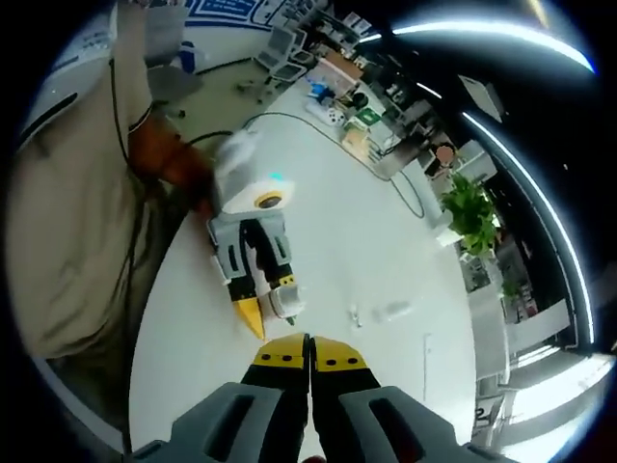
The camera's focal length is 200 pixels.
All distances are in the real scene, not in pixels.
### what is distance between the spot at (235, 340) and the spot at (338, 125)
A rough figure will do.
77 cm

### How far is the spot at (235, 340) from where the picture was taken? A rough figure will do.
20 cm

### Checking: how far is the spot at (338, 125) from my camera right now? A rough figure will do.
71 cm

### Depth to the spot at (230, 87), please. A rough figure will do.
166 cm

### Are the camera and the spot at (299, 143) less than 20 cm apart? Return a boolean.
false

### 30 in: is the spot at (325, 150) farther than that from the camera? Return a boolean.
false

